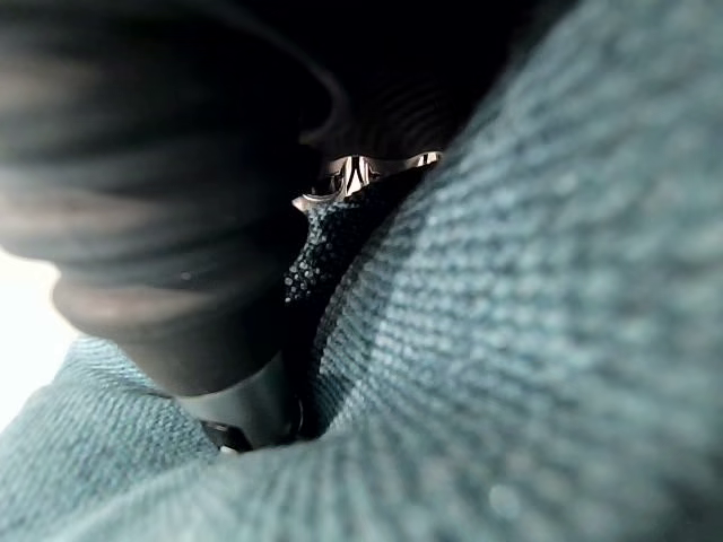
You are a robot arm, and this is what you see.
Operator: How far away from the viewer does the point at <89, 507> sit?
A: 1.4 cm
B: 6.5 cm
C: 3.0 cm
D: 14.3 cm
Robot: B
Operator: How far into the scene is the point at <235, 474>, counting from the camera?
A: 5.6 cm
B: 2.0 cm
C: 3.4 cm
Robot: A
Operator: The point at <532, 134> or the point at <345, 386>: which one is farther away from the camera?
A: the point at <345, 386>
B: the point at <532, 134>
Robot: A
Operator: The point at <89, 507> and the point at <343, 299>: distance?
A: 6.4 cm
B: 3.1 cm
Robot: A
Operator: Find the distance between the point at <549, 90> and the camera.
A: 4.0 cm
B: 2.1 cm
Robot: A
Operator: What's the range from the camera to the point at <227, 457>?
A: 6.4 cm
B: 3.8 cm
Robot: A
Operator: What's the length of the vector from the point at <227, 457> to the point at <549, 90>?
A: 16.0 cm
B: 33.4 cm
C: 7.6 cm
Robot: C
